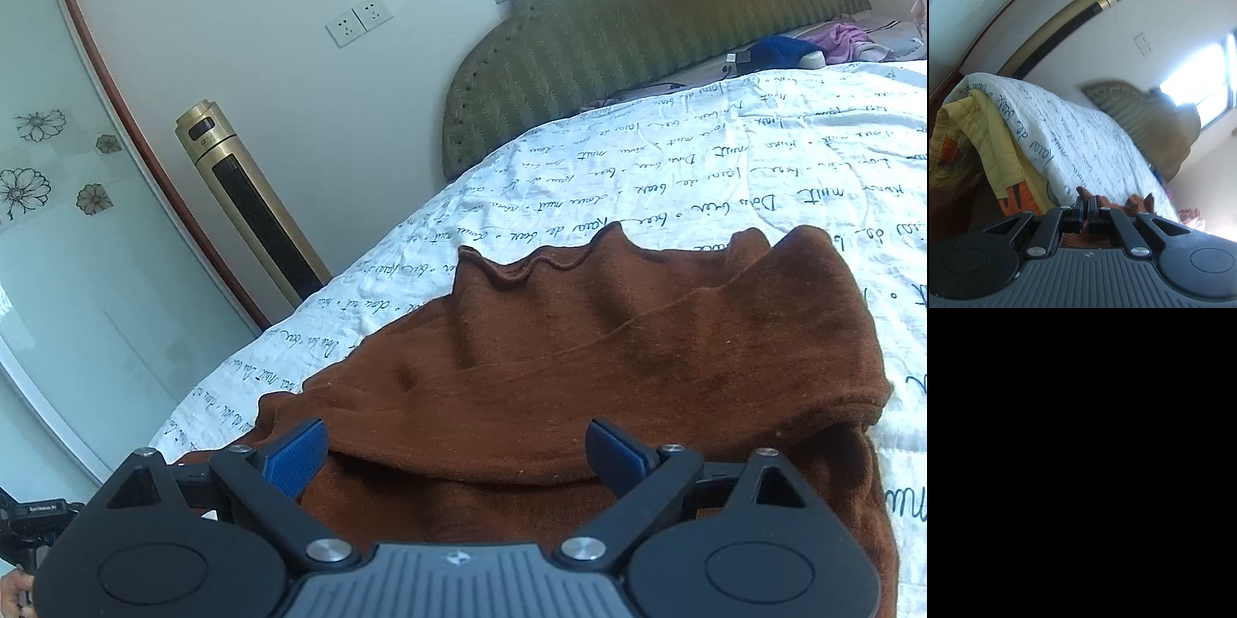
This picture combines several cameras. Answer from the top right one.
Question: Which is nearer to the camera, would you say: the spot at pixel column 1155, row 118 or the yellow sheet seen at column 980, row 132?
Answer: yellow sheet seen at column 980, row 132

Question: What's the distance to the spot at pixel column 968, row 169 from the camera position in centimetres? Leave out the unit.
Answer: 39.2

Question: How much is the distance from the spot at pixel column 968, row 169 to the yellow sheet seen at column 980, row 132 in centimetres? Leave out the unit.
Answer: 21.1

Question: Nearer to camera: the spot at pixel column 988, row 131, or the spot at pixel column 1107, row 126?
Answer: spot at pixel column 988, row 131

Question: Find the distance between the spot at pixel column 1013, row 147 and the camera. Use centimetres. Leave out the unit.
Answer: 23.1

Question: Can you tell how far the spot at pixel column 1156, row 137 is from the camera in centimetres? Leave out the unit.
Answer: 168.9

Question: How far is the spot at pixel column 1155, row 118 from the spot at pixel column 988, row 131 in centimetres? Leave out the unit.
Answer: 150.6

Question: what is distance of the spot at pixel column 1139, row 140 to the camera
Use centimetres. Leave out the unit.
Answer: 166.5

